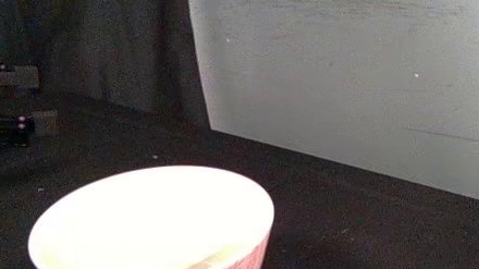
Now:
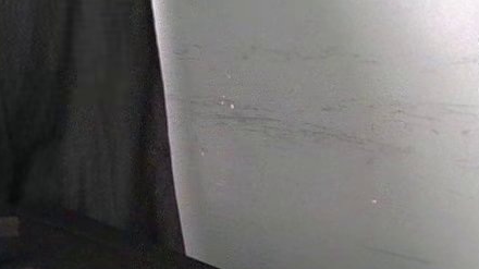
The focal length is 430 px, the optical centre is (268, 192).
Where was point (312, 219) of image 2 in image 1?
[347, 102]
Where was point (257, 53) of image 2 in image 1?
out of view
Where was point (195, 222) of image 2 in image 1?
[222, 117]
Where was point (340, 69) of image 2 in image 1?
out of view
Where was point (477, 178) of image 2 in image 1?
out of view
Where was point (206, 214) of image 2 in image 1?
[233, 106]
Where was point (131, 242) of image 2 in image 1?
[157, 120]
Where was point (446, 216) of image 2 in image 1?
out of view
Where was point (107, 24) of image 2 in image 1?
out of view
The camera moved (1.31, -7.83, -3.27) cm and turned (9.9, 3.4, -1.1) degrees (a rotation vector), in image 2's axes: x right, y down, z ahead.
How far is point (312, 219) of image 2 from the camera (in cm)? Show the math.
Match in image 1: (347, 102)
Lens distortion: small
With the camera's turn undone = (347, 102) rotated by (-9.9, -3.4, 1.1) degrees = (320, 179)
Shift in y = 179 - 219 = -40 px
Pixels from centre = 179 - 192 = -13 px
Depth = (focal length * move down - pixels from centre * move ahead) / shift = (430 * (-7.83) - (-13) * (-3.27)) / (-40) = (-3366.9 - 42.51) / (-40) = -3409.41 / (-40) = 85.2 cm
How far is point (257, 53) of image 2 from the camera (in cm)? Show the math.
Match in image 1: out of view, so can't triangulate
Depth ~ 83.8 cm
